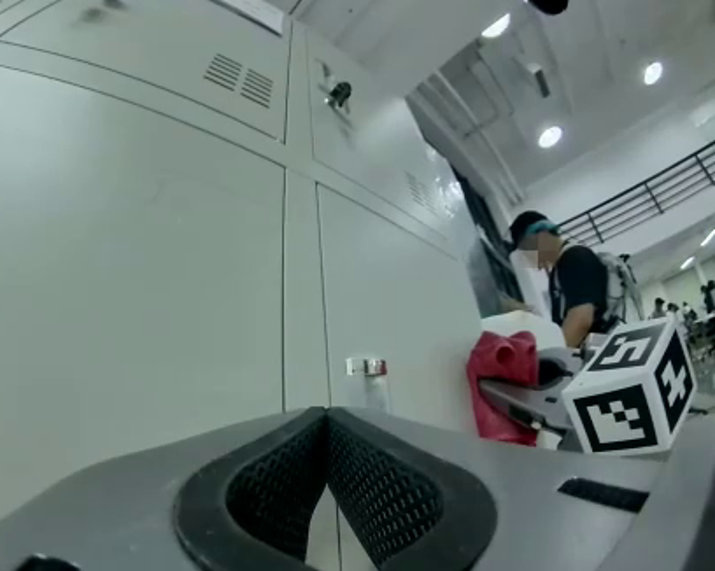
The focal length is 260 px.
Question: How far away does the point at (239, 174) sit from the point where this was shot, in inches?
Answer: Around 6.2 in.

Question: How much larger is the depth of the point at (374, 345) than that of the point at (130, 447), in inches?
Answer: 4.9 in farther.

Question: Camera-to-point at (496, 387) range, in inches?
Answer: Looks like 10.0 in.

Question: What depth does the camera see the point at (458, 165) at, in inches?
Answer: Approximately 178.5 in.

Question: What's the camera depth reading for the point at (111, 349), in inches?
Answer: The point at (111, 349) sits about 3.1 in away.

